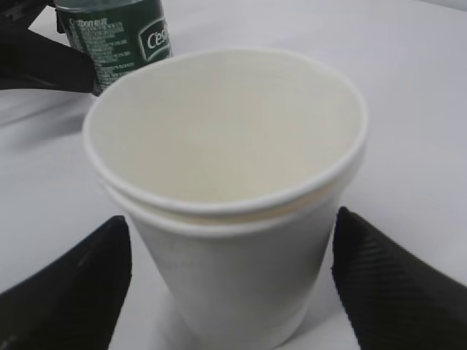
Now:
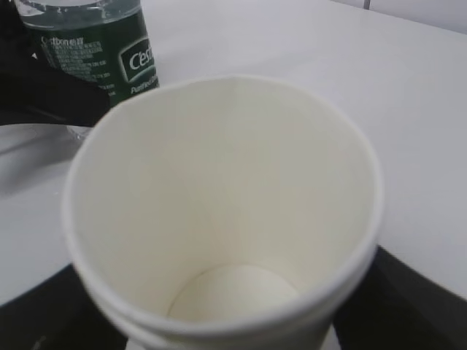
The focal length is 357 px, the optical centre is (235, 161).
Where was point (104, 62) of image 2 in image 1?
[125, 41]
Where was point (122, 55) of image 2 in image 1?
[141, 34]
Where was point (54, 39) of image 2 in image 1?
[79, 21]
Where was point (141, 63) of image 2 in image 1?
[157, 43]
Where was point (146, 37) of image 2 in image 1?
[162, 18]
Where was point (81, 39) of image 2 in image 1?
[105, 19]
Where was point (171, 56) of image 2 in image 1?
[185, 40]
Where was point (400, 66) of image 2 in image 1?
[404, 45]
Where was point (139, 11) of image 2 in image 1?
out of view
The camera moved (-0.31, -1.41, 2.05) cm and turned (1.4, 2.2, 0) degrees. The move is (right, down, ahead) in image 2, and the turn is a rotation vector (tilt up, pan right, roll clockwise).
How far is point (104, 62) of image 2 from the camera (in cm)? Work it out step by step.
In image 1: (125, 41)
Lens distortion: small
With the camera's turn undone = (125, 41) rotated by (-1.4, -2.2, 0) degrees = (111, 49)
Disparity in y = 49 − 62 = -13 px
Pixels from centre = 49 − 161 = -112 px
Depth = (focal length × move down − pixels from centre × move ahead) ÷ disparity = (357 × (-1.41) − (-112) × 2.05) ÷ (-13) = (-503.37 − (-229.6)) ÷ (-13) = -273.77 ÷ (-13) = 21.1 cm
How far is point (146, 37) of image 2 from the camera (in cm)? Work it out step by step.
In image 1: (162, 18)
Lens distortion: small
With the camera's turn undone = (162, 18) rotated by (-1.4, -2.2, 0) degrees = (148, 27)
Disparity in y = 27 − 37 = -10 px
Pixels from centre = 27 − 161 = -134 px
Depth = (focal length × move down − pixels from centre × move ahead) ÷ disparity = (357 × (-1.41) − (-134) × 2.05) ÷ (-10) = (-503.37 − (-274.7)) ÷ (-10) = -228.67 ÷ (-10) = 22.9 cm
